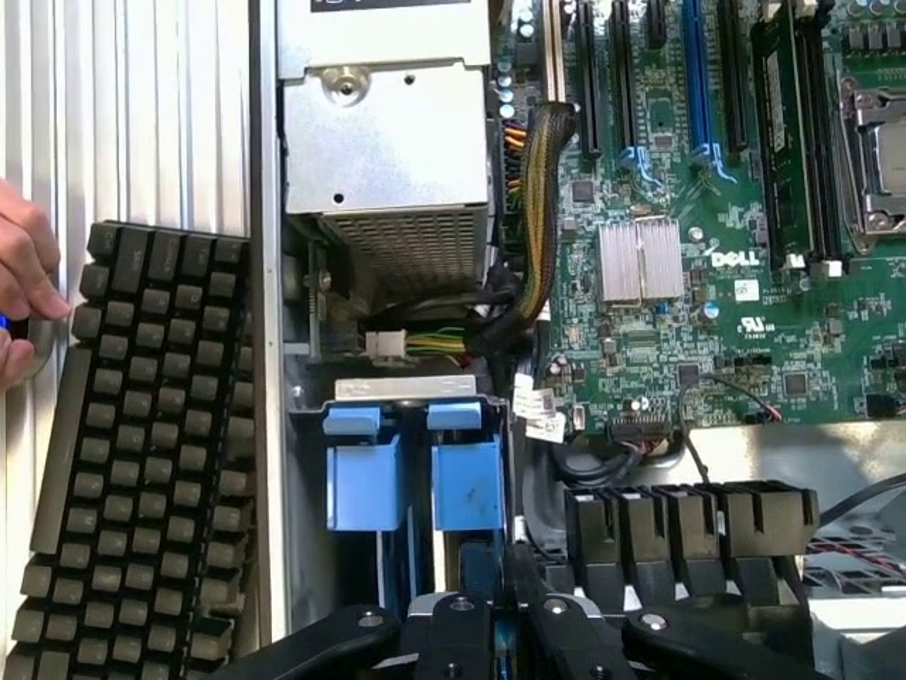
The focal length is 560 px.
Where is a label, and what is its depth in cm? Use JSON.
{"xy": [548, 428], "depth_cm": 25.4}
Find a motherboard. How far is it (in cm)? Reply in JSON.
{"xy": [734, 163], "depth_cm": 31.8}
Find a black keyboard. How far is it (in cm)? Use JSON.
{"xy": [133, 577], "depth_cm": 30.2}
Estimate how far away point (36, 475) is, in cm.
34.2
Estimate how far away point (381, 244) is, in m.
0.210
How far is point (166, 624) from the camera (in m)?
0.299
